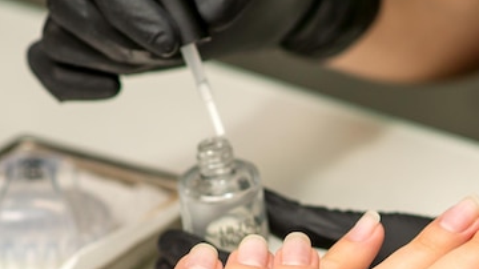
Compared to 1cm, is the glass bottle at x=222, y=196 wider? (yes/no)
yes
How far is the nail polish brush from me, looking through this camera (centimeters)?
57.8cm
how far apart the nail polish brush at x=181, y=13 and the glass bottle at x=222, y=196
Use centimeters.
6.3cm
